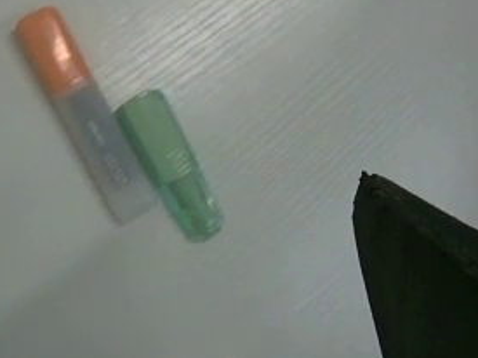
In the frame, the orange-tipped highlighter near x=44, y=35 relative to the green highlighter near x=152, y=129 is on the left.
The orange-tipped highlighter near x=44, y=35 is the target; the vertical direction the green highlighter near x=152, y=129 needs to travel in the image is up.
